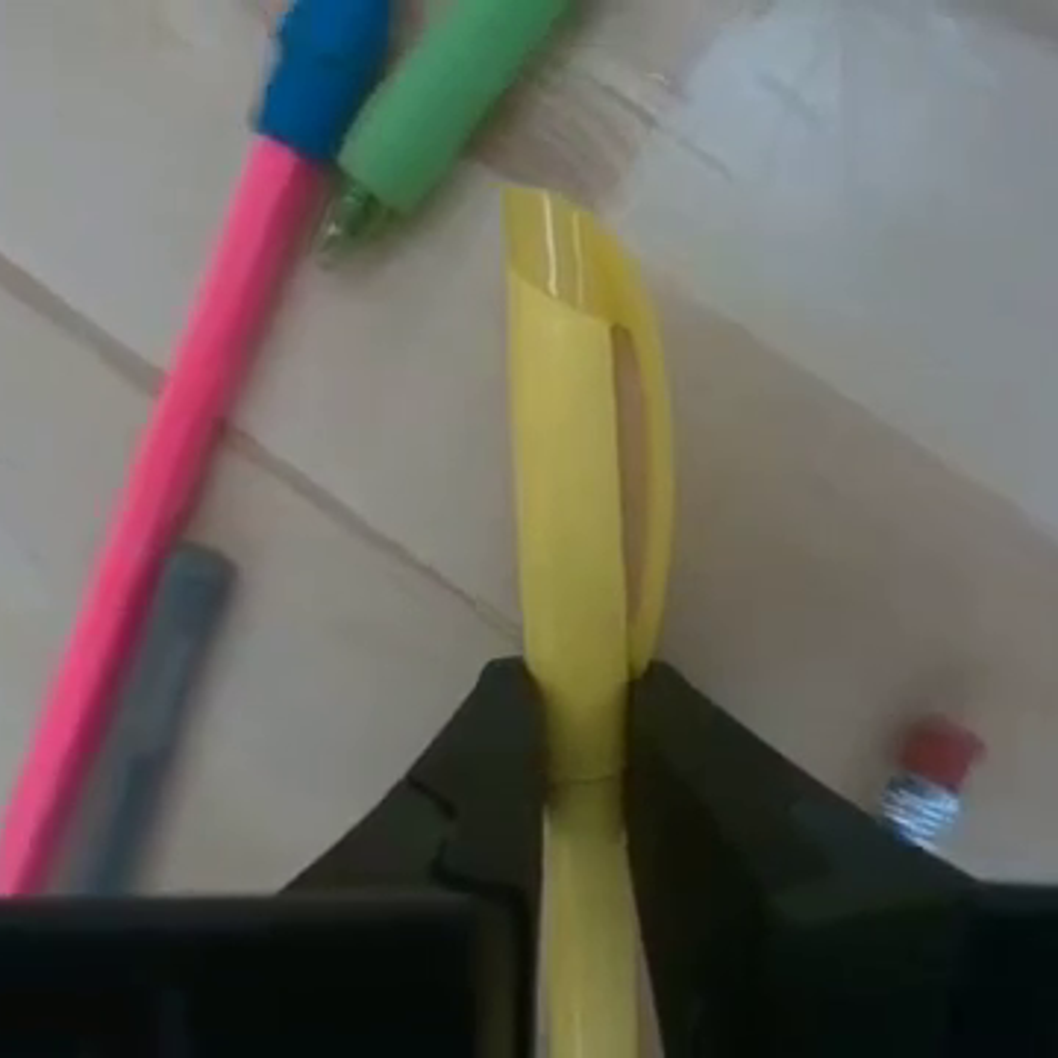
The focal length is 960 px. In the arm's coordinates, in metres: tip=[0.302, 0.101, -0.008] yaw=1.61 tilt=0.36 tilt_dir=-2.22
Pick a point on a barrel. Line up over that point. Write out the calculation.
Barrel: pixel (571, 639)
Going straight down, the gripper lands at: (584, 683)
Error right in the picture ≈ 0.001 m
Error up in the picture ≈ 0.009 m
Picture right, in the arm's axes = (cos(yaw), sin(yaw)) = (cos(1.61), sin(1.61)) = (-0.039, 0.999)
Picture up, in the arm's axes = (-sin(yaw), cos(yaw)) = (-0.999, -0.039)
Move = error right * picture right + error up * picture up = 0.001 * (-0.039, 0.999) + 0.009 * (-0.999, -0.039) = (-0.009, 0.001) m
New position = tip + move = (0.302, 0.101) + (-0.009, 0.001) = (0.293, 0.102) m
Length of the move = sqrt((-0.009)^2 + 0.001^2) = 0.009 m
Lined up to begin with (within 0.02 m)? 0.009 < 0.02, so yes
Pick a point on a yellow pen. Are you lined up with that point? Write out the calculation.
Yellow pen: pixel (571, 442)
Going straight down, the gripper lands at: (584, 683)
Error right in the picture ≈ 0.001 m
Error up in the picture ≈ 0.029 m
Picture right, in the arm's axes = (cos(yaw), sin(yaw)) = (cos(1.61), sin(1.61)) = (-0.039, 0.999)
Picture up, in the arm's axes = (-sin(yaw), cos(yaw)) = (-0.999, -0.039)
Move = error right * picture right + error up * picture up = 0.001 * (-0.039, 0.999) + 0.029 * (-0.999, -0.039) = (-0.029, 0.000) m
New position = tip + move = (0.302, 0.101) + (-0.029, 0.000) = (0.273, 0.101) m
Length of the move = sqrt((-0.029)^2 + 0.000^2) = 0.029 m
Lined up (within 0.02 m)? 0.029 >= 0.02, so no
